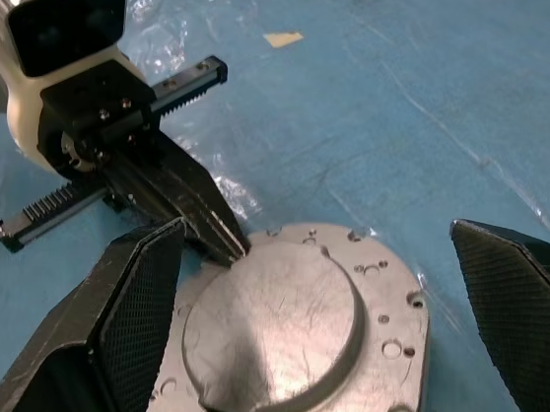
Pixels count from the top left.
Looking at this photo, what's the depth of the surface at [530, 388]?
roughly 70 mm
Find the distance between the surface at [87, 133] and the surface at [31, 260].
roughly 110 mm
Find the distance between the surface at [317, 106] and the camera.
roughly 239 mm
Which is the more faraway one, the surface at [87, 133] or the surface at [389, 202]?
the surface at [389, 202]
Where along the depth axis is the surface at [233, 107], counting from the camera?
roughly 257 mm
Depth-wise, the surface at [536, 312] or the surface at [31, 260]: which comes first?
the surface at [536, 312]
